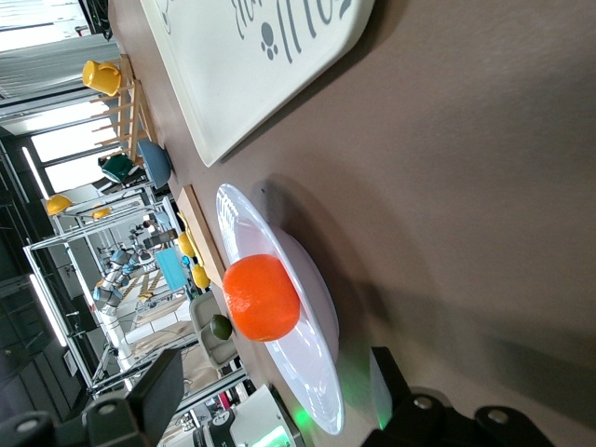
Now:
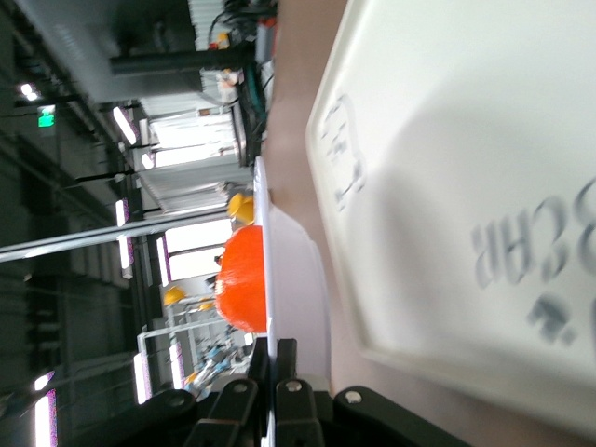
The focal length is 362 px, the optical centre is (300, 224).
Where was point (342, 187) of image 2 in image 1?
[163, 6]
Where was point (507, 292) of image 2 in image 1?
[251, 32]
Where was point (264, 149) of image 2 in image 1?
[110, 2]
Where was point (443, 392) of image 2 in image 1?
[252, 160]
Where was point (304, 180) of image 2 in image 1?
[144, 19]
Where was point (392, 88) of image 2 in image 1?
out of view
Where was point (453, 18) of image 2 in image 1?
out of view
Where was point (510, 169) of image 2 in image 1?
out of view
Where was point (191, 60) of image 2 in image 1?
out of view
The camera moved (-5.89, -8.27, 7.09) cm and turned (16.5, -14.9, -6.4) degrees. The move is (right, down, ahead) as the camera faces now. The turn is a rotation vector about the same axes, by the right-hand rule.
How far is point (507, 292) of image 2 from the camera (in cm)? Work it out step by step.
Match in image 1: (251, 32)
Lens distortion: small
With the camera's turn undone = (251, 32) rotated by (-16.5, 14.9, 6.4) degrees = (361, 152)
Disparity in x = 361 - 507 = -146 px
Pixels from centre = 361 - 300 = 61 px
Depth = (focal length * move right - pixels from centre * move ahead) / disparity = (362 * (-5.89) - 61 * 7.09) / (-146) = (-2132.18 - 432.49) / (-146) = -2564.67 / (-146) = 17.6 cm
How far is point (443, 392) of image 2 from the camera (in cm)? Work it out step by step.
Match in image 1: (252, 160)
Lens distortion: small
With the camera's turn undone = (252, 160) rotated by (-16.5, 14.9, 6.4) degrees = (349, 266)
Disparity in y = 266 - 392 = -126 px
Pixels from centre = 266 - 224 = 42 px
Depth = (focal length * move down - pixels from centre * move ahead) / disparity = (362 * (-8.27) - 42 * 7.09) / (-126) = (-2993.74 - 297.78) / (-126) = -3291.52 / (-126) = 26.1 cm
